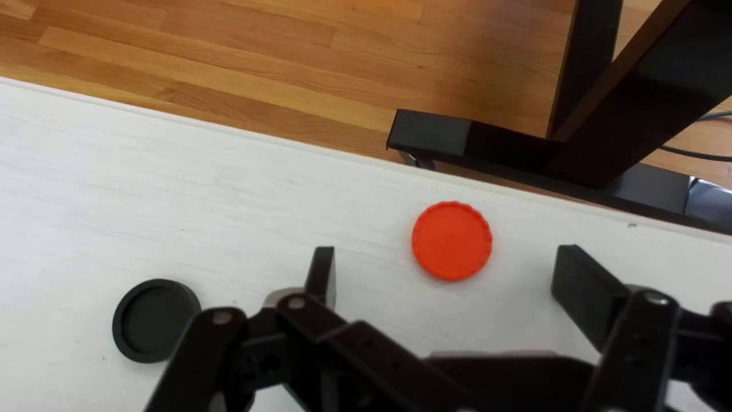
What's nearer the camera in this picture, the flat orange-red circle located at <451, 241> or the spot at <197, 379>? Reply in plain English.
The spot at <197, 379>.
which of the spot at <343, 353> and the black disc located at <154, 320> does the camera see from farther away
Reply in plain English.
The black disc located at <154, 320> is farther.
Measured from the camera, is the spot at <638, 101> farther than the spot at <577, 212>? Write 1 for yes and 0 for no.
1
Could you tell me how far apart the black disc located at <154, 320> and the flat orange-red circle located at <451, 241> really are? Report lengths in inches. Reply in plain English.
About 4.7 inches apart.
Is it the spot at <384, 44> or the spot at <150, 161> that's farther from the camera? Reply in plain English.
I think the spot at <384, 44>.
Depth reading at the spot at <498, 240>? Report lengths in inches. Reply in plain English.
Looks like 6.6 inches.
